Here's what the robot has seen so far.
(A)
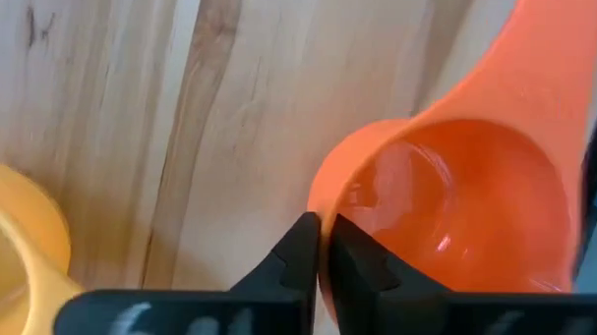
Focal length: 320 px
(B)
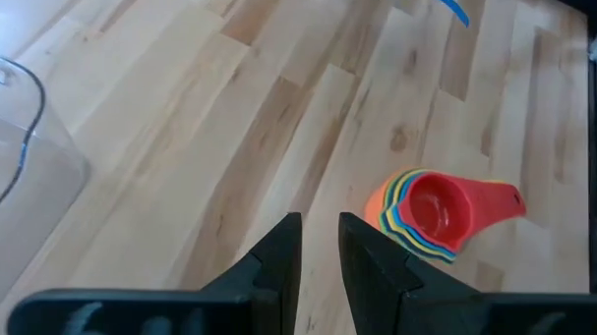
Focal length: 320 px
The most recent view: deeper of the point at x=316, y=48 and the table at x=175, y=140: the point at x=316, y=48
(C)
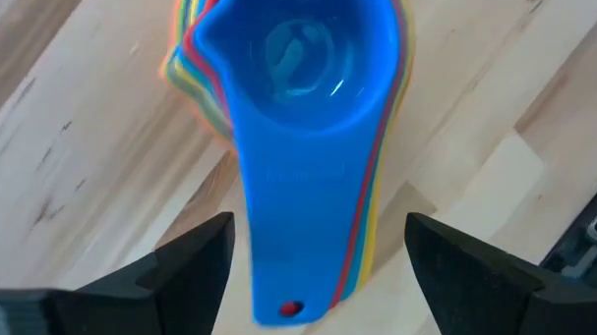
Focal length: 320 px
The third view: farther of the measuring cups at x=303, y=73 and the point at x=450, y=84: the point at x=450, y=84
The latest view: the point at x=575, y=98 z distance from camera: 8 inches
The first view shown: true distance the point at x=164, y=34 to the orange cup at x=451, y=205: 5 inches
